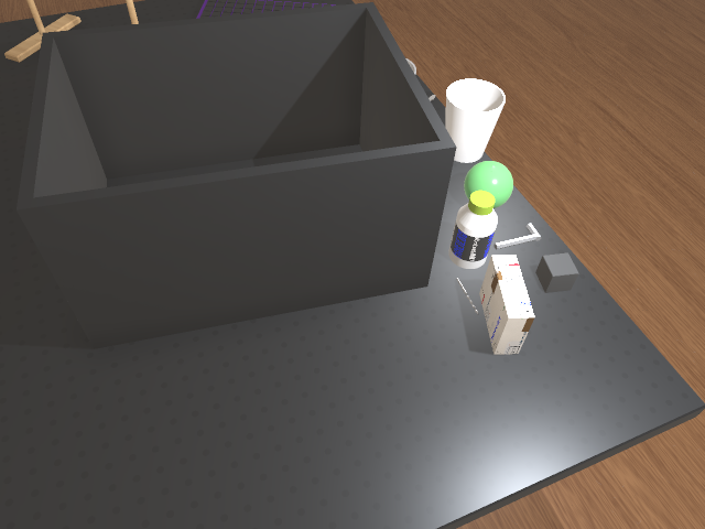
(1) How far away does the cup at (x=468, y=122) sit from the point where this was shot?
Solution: Around 83.8 cm.
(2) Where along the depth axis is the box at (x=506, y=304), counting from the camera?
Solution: It's about 63.9 cm away.
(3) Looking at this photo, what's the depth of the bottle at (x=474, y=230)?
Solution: Estimated at 71.4 cm.
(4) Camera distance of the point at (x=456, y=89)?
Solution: It's roughly 87.5 cm from the lens.
